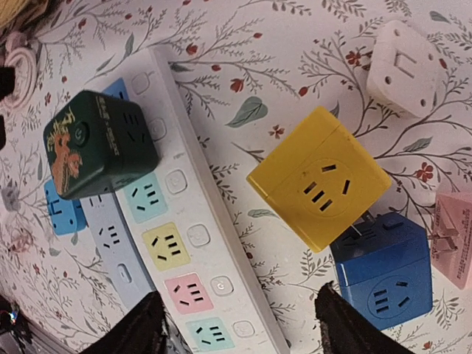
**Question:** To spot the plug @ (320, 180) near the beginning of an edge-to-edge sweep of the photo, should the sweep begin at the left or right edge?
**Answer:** Right.

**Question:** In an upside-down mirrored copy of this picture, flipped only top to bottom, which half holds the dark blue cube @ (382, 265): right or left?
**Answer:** Right.

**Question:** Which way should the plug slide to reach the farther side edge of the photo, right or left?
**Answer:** Left.

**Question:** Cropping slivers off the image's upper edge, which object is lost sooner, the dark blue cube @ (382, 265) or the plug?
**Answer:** The plug.

